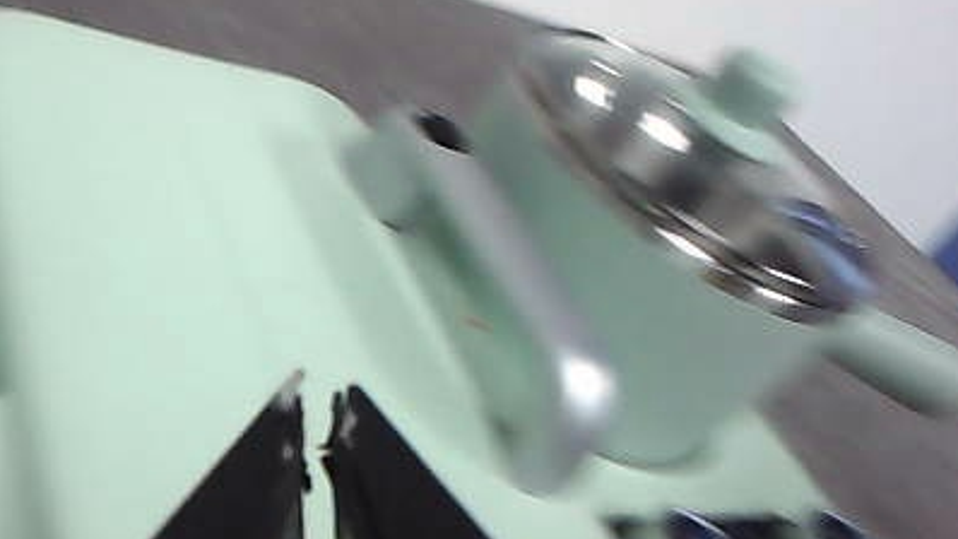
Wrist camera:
Sideways distance, fingertips to the lid in millimetres? Use signs: + is right.

128

How far does the hand have to reach forward to get level with the lid in millimetres?

262

